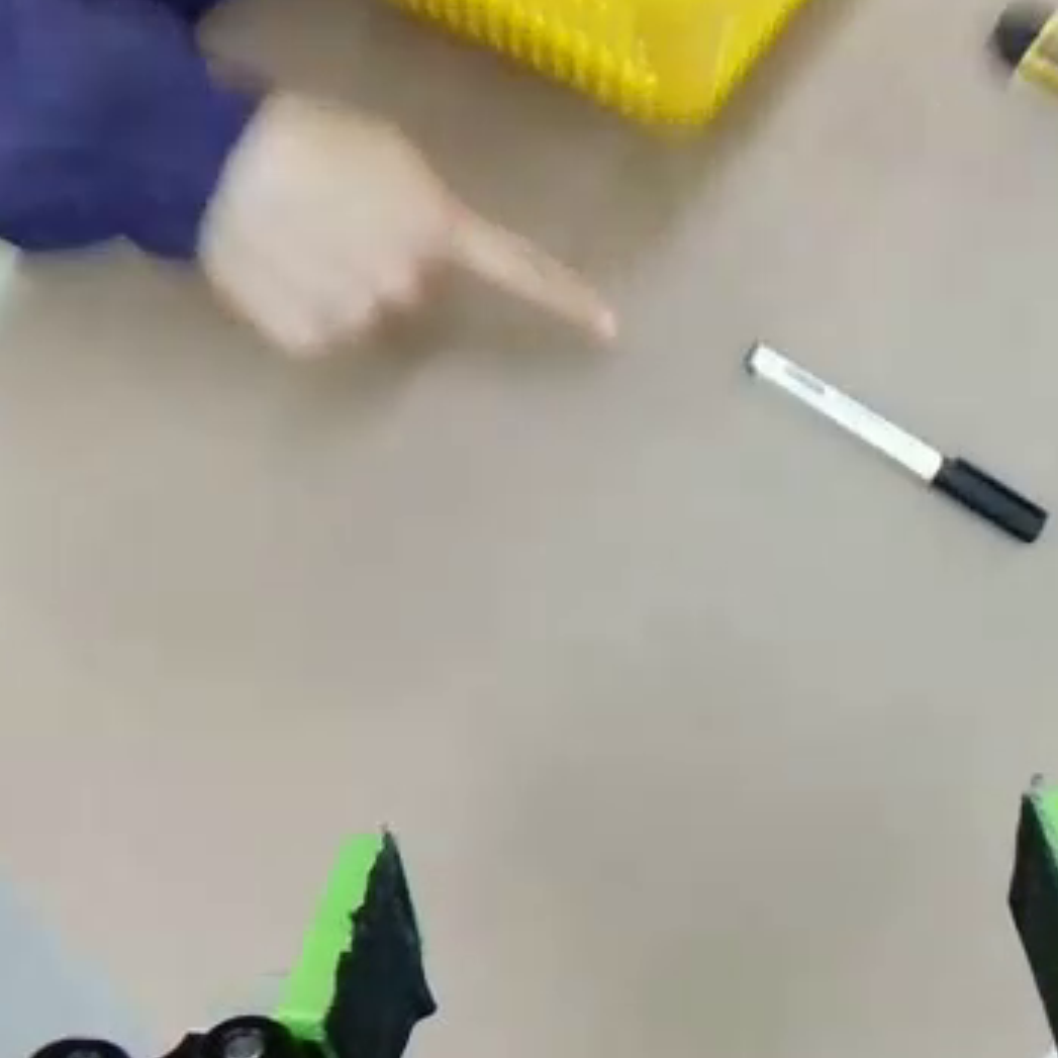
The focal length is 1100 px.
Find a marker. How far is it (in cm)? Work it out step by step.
Location: (968, 486)
Endpoints: (749, 352), (1041, 529)
Size in pixels = √((1041 - 749)² + (529 - 352)²) = 341 px
True size ≈ 13.8 cm
Distance = focal length · true size / size in pixels = 1100 · 13.8 / 341 = 44.5 cm
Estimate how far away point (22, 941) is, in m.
1.10
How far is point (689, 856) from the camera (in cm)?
41.9
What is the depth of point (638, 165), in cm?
45.7
